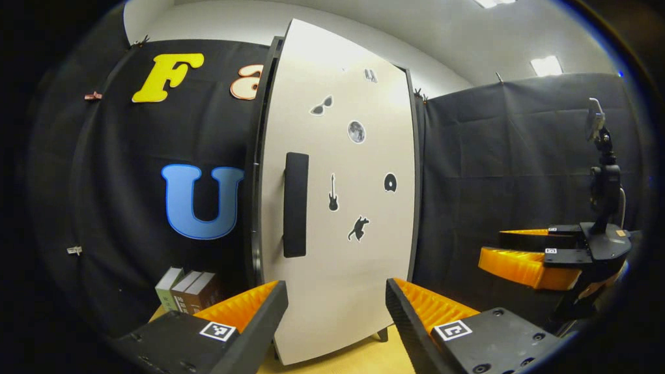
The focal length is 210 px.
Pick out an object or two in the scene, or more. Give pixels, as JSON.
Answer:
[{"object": "cabinet door", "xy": [343, 207]}]

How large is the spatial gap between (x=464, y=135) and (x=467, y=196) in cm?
40.8

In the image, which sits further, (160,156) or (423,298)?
(160,156)

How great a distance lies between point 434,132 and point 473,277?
1050mm

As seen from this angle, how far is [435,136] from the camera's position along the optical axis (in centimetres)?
122.4

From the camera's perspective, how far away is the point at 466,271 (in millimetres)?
881

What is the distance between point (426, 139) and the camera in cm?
126.9

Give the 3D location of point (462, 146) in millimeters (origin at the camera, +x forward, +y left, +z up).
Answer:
(1040, -765, 266)

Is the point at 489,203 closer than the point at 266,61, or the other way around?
the point at 266,61

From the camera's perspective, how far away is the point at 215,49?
0.68 meters

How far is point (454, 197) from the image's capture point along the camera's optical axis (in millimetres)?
1061

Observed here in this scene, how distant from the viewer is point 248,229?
349 millimetres

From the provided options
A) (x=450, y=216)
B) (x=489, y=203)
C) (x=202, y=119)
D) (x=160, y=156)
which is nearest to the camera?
(x=160, y=156)

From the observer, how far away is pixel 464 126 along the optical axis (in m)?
1.02

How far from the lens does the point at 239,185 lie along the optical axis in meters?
0.76

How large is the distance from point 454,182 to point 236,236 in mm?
1166

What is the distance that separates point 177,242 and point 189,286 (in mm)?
322

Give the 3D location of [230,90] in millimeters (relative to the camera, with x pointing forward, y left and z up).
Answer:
(739, 447, 472)
